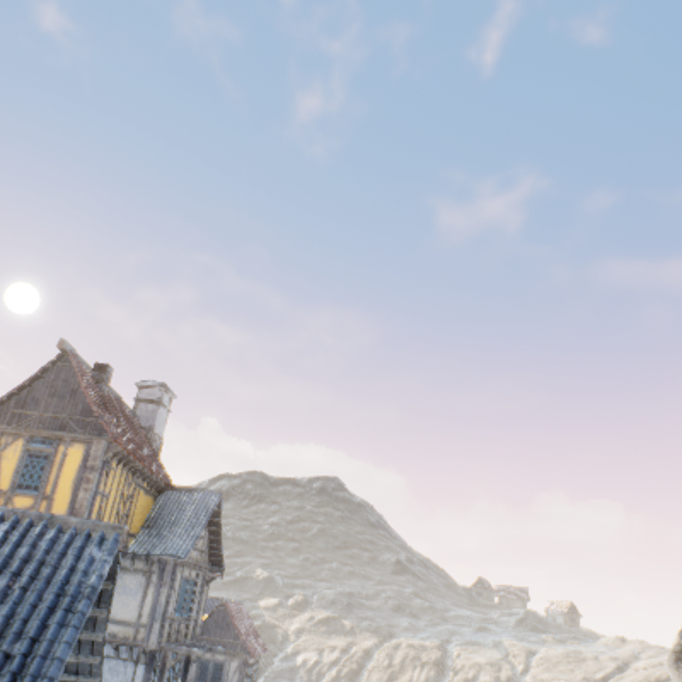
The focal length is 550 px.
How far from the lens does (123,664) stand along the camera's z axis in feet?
57.5

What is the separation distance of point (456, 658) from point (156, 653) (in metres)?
60.3

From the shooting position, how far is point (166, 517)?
66.8ft

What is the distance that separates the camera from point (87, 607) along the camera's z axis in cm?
575

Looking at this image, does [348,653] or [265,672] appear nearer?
[265,672]

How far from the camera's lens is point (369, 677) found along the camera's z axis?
59.5m

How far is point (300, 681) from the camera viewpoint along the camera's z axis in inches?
2266

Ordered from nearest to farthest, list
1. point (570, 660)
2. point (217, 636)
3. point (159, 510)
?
point (159, 510) < point (217, 636) < point (570, 660)

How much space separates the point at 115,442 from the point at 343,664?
59.4 metres

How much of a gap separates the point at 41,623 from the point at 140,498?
15.2 metres

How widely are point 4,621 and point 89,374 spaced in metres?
14.7

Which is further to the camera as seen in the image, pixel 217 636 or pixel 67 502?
pixel 217 636

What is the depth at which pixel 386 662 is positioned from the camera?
62729 mm

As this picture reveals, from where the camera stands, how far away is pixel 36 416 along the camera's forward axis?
16944mm

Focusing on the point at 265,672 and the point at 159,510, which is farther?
the point at 265,672

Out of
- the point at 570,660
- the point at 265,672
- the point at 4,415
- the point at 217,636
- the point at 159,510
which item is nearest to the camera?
the point at 4,415

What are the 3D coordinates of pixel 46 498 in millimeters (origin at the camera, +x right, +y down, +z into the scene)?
(-8911, 4869, 15573)

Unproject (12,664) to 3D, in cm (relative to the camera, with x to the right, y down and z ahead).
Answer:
(-331, 328, 497)

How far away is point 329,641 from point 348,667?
8.09m

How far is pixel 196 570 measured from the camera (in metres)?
21.0

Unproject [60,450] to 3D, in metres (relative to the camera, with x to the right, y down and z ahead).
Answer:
(-8.80, 3.56, 16.33)

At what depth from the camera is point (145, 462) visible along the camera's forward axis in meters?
19.1

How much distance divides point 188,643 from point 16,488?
31.1 ft
